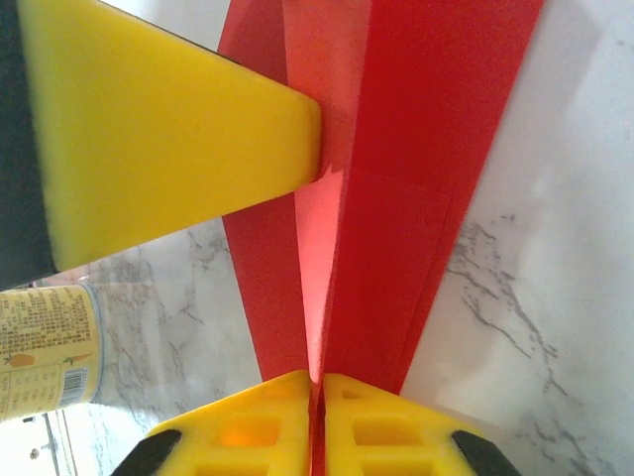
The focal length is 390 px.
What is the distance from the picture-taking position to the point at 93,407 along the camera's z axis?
237 mm

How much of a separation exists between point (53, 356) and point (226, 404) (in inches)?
7.28

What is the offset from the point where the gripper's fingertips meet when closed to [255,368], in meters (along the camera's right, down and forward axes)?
(-0.020, 0.004, 0.030)

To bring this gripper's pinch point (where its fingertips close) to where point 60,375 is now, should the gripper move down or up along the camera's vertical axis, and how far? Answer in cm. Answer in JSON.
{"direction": "down", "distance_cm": 3.7}

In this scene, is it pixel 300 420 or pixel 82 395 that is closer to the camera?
pixel 300 420

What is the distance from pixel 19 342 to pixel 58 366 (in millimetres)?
23

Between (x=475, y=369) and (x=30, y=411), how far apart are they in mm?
238

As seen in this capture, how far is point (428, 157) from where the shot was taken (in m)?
0.079

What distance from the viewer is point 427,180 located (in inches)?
3.13

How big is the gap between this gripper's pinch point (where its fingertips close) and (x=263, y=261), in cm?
4.2

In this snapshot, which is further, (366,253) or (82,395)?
(82,395)

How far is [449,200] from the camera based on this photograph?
77 millimetres

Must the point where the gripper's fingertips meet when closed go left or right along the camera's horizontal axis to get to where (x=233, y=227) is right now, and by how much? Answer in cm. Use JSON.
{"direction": "left", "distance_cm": 2.8}

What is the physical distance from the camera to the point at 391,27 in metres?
0.081

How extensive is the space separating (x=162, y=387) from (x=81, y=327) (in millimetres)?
84

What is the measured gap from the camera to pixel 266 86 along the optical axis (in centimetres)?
5.6

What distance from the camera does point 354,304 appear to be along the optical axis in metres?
0.090

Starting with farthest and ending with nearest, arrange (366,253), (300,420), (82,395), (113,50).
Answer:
(82,395), (366,253), (300,420), (113,50)

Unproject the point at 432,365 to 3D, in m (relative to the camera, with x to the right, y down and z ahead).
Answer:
(0.024, 0.026, 0.081)

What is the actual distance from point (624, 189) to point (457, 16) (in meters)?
0.043

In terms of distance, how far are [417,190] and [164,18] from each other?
15.8 centimetres

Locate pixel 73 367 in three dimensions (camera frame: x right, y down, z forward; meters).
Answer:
(-0.134, 0.070, 0.213)

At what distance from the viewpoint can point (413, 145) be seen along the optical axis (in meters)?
0.081

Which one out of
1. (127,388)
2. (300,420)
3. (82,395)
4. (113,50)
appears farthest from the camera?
(82,395)

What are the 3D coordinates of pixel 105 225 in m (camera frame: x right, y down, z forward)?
(-0.027, -0.002, 0.050)

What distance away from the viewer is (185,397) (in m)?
0.155

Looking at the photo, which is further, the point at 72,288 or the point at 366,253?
the point at 72,288
